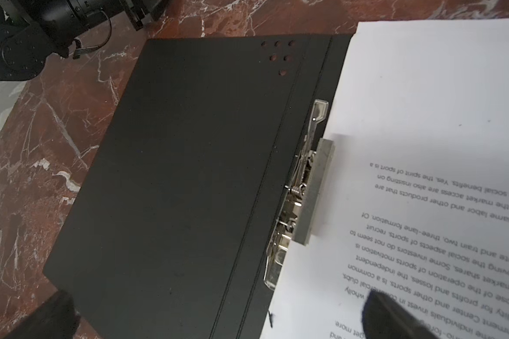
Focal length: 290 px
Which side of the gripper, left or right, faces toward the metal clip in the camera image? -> Right.
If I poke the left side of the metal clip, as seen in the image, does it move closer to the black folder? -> No.
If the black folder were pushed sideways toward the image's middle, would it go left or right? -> Right.
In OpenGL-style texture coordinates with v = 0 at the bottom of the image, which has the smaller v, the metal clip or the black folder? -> The black folder.
